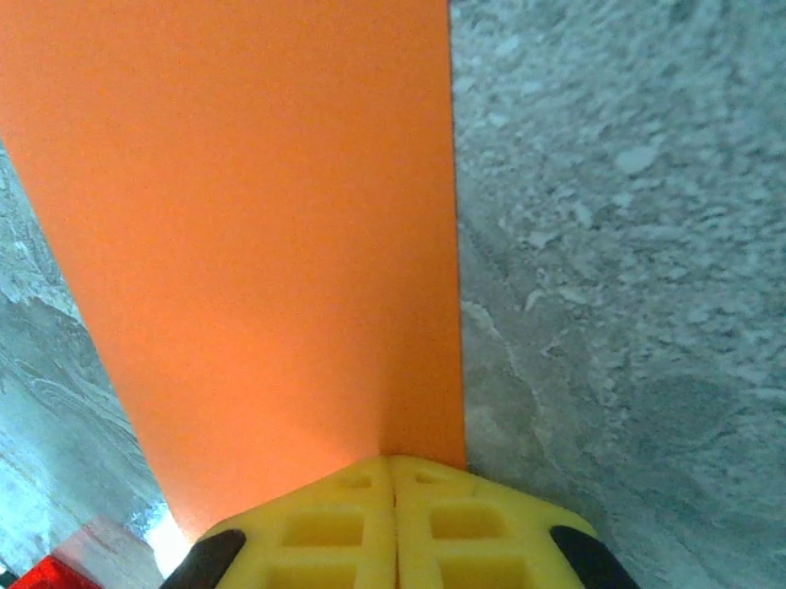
The approach depth from the fingertips to the paper at 246,222 is about 0.8cm.
Seen from the wrist camera, the paper at 246,222 sits off the gripper axis vertically, at 4.9cm up.
To reach the paper at 246,222, the hand has to go left.
